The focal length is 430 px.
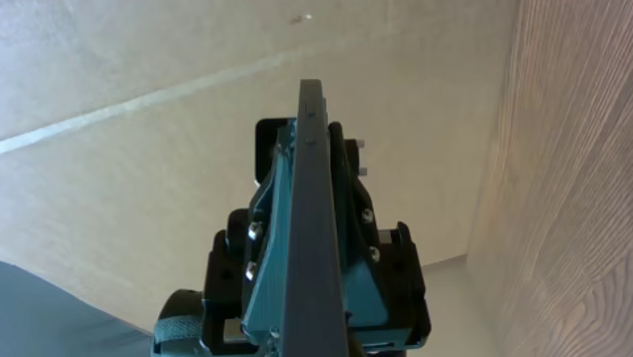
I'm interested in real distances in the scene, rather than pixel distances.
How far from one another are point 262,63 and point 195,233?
338mm

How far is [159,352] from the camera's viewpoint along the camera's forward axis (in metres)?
0.245

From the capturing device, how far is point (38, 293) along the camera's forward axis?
2.422m

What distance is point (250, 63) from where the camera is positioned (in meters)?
0.454

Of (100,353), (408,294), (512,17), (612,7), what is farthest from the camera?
(100,353)

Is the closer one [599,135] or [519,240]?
[599,135]

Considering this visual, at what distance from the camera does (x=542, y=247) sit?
563 millimetres

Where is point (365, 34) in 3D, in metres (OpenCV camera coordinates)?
(0.051, -0.150, 0.453)

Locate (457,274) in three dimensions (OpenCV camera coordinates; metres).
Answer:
(0.340, 0.232, 1.013)

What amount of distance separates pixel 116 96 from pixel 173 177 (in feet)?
0.470

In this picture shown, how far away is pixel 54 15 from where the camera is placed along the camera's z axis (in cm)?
37.6

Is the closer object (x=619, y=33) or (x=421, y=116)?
(x=619, y=33)

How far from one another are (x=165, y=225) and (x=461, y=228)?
56.6 centimetres

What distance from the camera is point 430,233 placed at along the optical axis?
33.47 inches

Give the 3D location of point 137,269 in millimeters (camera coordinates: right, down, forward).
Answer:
(-312, 158, 742)

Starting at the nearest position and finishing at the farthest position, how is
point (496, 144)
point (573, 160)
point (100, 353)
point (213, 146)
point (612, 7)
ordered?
point (612, 7), point (573, 160), point (213, 146), point (496, 144), point (100, 353)

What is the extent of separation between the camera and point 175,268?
0.763 m

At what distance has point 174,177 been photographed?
56.9 cm

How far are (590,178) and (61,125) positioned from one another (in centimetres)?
55.5

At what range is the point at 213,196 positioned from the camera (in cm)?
61.9

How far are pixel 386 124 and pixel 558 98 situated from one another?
20.7 cm

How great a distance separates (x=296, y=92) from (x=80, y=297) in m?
0.597

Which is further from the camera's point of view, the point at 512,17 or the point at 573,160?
the point at 512,17
